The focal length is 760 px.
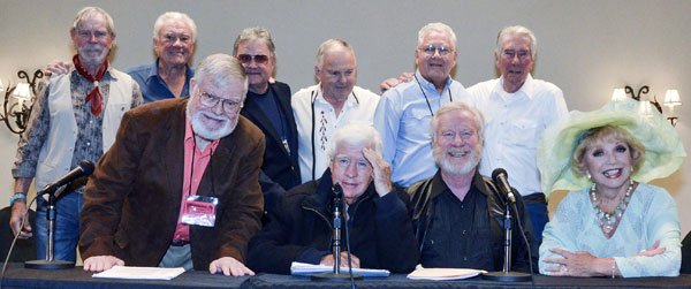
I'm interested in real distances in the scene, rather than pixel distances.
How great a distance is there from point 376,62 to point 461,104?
10.1 feet

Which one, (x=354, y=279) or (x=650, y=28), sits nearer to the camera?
(x=354, y=279)

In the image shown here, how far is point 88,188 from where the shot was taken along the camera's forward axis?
314 cm

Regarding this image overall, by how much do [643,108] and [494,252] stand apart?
33.9 inches

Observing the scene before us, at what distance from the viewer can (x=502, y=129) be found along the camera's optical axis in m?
4.35

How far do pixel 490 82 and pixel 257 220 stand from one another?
1.94 metres

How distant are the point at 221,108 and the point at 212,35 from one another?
11.8ft

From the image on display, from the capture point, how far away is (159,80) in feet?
14.3

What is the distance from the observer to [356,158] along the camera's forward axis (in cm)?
330

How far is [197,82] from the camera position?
10.2ft

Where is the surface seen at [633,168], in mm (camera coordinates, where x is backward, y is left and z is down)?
(-3133, -1182, 99)

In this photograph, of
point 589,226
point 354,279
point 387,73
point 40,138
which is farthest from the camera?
point 387,73

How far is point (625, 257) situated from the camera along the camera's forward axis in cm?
282

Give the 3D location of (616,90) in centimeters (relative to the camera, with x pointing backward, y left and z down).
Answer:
(-659, -234, -47)

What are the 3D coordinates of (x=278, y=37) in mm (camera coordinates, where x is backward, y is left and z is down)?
(-6523, 575, -914)

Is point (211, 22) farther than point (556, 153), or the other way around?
point (211, 22)

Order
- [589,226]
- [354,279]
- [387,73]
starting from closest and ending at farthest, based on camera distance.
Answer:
1. [354,279]
2. [589,226]
3. [387,73]

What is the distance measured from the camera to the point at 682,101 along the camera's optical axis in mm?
6785

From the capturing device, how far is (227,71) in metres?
3.05

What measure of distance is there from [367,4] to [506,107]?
2475mm

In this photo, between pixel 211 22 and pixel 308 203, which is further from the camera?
pixel 211 22

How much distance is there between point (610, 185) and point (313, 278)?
1.28 meters

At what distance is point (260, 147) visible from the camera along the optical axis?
335 cm
